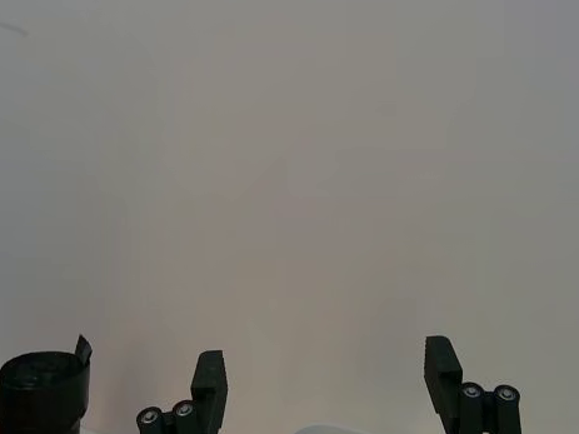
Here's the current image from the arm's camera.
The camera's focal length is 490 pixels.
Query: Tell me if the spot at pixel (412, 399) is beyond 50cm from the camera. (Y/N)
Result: N
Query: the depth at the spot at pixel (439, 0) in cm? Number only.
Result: 28.7
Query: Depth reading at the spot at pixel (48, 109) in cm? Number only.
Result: 39.4
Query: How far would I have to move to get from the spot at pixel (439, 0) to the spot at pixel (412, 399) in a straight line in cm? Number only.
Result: 28.2
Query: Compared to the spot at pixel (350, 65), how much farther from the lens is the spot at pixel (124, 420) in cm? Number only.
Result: 14.5
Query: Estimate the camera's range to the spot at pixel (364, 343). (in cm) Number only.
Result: 37.0
